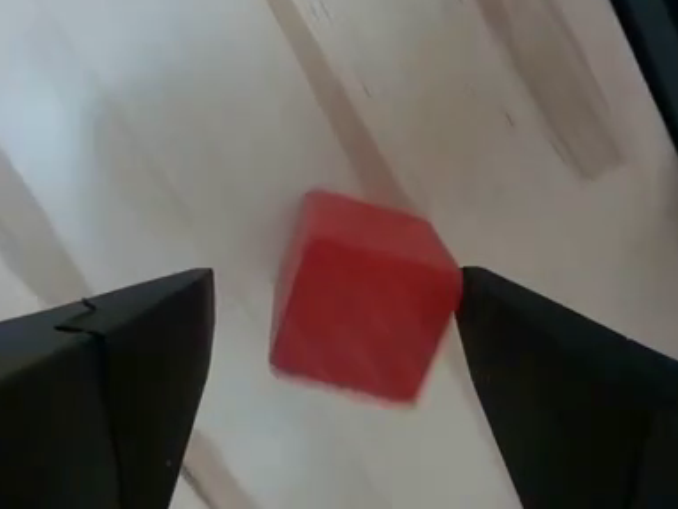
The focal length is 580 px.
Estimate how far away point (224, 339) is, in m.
0.126
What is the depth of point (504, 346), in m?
0.087
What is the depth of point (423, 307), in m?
0.099
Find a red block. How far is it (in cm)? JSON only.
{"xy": [362, 297], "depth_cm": 9.8}
